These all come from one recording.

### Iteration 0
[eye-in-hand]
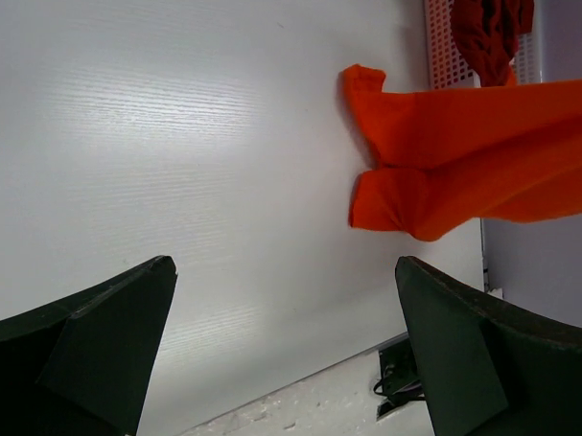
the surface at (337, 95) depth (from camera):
0.526 m
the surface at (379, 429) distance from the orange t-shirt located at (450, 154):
0.427 m
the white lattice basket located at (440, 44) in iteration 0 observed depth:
0.612 m

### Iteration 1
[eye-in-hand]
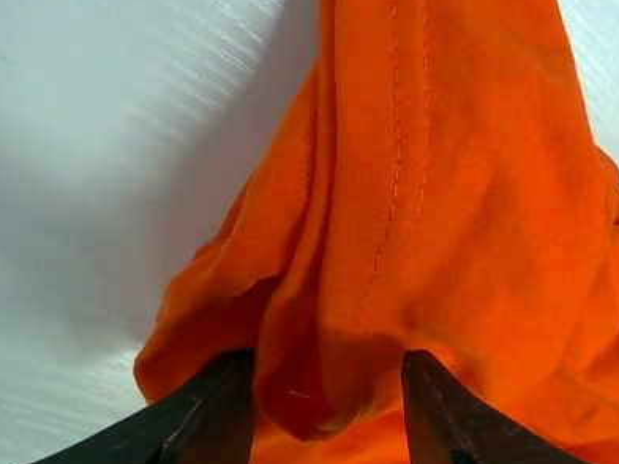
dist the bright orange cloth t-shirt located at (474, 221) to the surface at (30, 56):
0.094 m

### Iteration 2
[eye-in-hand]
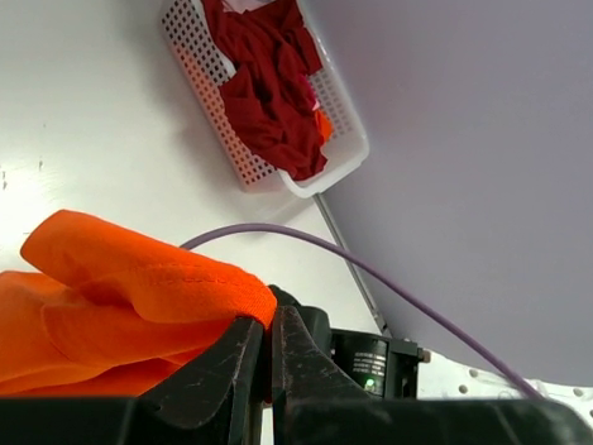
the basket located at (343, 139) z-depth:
0.843 m

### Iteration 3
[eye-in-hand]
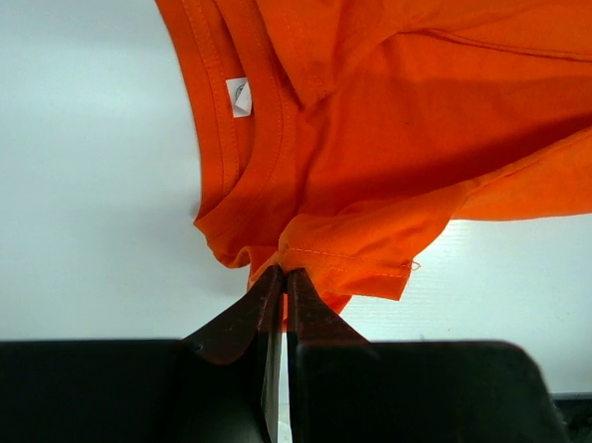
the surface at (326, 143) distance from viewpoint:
0.280 m
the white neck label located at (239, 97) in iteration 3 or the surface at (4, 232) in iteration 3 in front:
the white neck label located at (239, 97) in iteration 3
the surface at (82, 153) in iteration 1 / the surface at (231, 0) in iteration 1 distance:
0.044 m

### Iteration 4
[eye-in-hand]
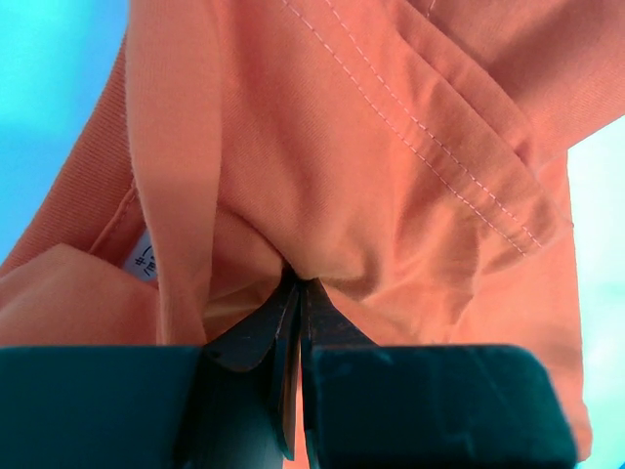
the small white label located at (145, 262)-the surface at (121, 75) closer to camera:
the surface at (121, 75)
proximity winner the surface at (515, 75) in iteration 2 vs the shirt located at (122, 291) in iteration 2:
the shirt located at (122, 291) in iteration 2
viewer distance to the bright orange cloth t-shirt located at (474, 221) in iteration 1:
0.131 m
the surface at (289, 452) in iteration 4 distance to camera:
0.090 m
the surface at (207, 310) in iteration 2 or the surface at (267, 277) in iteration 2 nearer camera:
the surface at (207, 310) in iteration 2
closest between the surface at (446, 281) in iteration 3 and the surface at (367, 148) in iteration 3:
the surface at (367, 148) in iteration 3
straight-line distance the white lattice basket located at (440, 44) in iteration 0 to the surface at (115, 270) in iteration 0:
0.591 m
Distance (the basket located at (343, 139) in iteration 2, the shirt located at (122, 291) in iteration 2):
0.701 m
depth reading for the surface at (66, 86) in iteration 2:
0.562 m
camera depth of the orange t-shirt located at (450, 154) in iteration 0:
0.484 m
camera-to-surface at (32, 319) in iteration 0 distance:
0.085 m
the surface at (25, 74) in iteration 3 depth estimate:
0.254 m
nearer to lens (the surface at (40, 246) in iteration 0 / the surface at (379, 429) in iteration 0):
the surface at (40, 246) in iteration 0
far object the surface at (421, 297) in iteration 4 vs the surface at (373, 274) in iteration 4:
the surface at (421, 297) in iteration 4
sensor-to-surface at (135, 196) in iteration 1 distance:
0.140 m
